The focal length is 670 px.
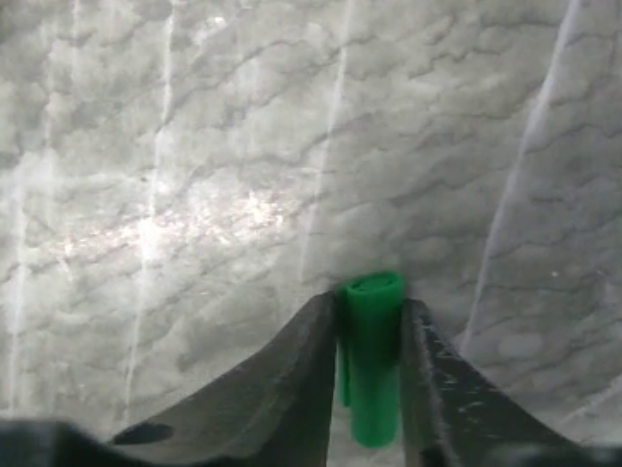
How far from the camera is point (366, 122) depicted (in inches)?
5.38

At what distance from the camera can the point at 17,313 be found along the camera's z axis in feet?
0.550

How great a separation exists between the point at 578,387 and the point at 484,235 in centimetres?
4.5

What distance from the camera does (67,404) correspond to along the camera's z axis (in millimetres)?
176

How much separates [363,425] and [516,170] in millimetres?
70

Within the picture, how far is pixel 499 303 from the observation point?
0.481 ft

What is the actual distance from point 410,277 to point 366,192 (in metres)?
0.022

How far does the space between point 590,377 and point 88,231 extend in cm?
12.0

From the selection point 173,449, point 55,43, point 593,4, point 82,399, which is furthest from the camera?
point 82,399

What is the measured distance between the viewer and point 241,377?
98 mm

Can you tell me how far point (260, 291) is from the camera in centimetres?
15.5

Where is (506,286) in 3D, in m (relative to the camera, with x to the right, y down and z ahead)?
(0.043, 0.012, 0.145)

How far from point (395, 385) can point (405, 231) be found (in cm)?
3.7

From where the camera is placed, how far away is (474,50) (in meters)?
0.128

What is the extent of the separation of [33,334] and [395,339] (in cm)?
8.8

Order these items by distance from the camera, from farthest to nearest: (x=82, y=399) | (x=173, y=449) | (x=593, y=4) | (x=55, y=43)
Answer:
(x=82, y=399)
(x=55, y=43)
(x=593, y=4)
(x=173, y=449)

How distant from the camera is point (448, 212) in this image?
14.1 centimetres

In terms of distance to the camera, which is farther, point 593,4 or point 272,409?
point 593,4

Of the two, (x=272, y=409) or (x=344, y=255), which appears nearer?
(x=272, y=409)

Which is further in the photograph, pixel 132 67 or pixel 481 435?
pixel 132 67

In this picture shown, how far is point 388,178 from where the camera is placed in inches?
5.52

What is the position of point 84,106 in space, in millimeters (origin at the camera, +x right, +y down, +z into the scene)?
(-47, -26, 146)

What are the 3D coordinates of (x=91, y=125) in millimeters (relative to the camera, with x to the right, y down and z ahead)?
(-46, -23, 147)
